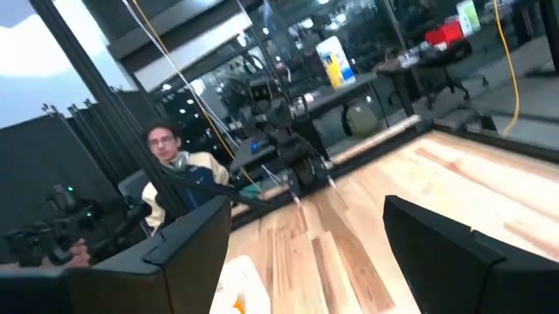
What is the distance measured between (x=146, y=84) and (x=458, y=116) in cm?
372.4

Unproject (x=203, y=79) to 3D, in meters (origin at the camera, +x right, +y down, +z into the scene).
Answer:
(-1.041, -1.016, 3.644)

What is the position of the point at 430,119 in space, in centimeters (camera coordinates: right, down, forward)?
(42.0, -11.0, 80.4)

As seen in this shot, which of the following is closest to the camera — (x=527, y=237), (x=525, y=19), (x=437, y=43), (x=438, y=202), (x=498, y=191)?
(x=527, y=237)

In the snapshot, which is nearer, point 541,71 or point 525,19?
point 541,71

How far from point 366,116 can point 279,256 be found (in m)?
3.22

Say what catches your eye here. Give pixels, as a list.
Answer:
- seated person (166, 166)

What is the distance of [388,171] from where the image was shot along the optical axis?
68.6cm

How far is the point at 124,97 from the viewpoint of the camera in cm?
276.5

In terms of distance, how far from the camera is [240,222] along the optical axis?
2.664 feet

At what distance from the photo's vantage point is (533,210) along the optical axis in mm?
382

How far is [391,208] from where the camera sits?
0.10m

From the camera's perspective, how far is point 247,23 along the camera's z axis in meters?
3.60

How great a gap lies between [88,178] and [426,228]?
2742mm

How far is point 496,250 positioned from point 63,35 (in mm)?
869

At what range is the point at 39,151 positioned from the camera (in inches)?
80.04

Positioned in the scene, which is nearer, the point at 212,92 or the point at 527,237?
the point at 527,237

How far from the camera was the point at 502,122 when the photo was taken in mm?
2439
